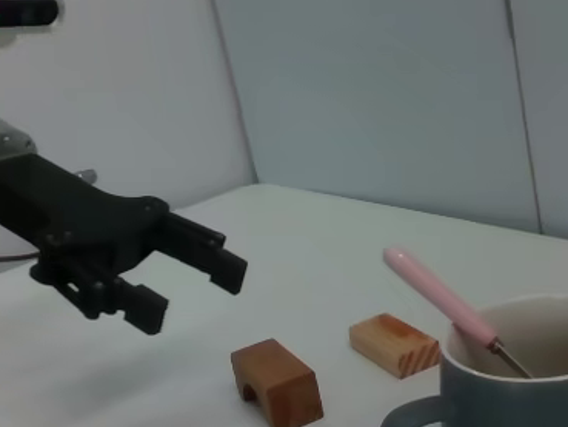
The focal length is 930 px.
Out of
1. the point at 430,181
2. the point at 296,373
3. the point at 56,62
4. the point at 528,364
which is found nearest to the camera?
the point at 528,364

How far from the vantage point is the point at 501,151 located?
747mm

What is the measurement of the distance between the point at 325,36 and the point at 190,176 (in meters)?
0.256

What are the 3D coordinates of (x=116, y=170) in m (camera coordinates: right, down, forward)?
(-0.180, -0.046, 1.001)

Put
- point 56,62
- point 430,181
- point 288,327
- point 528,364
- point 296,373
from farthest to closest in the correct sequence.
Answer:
point 56,62 > point 430,181 > point 288,327 > point 296,373 > point 528,364

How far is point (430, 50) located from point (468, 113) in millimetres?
62

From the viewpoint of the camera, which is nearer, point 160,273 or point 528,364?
point 528,364

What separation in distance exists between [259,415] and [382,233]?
12.13 inches

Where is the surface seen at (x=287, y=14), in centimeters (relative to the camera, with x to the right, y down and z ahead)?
(0.3, -19.6, 91.5)

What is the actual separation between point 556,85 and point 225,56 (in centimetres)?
45.5

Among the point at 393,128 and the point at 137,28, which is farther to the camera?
the point at 137,28

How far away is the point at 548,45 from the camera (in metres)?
0.671

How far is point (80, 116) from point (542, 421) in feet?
2.354

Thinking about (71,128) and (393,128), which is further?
(71,128)

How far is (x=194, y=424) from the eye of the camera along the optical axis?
0.550 metres

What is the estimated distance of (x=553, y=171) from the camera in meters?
0.711

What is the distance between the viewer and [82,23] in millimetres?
958

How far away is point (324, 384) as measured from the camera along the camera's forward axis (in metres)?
0.566

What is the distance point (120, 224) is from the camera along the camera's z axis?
513mm

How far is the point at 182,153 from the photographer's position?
1.037m

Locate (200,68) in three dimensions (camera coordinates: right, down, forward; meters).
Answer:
(-0.092, -0.161, 1.032)

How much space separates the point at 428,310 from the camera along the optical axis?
2.113ft

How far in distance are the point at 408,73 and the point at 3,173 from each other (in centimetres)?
39.4
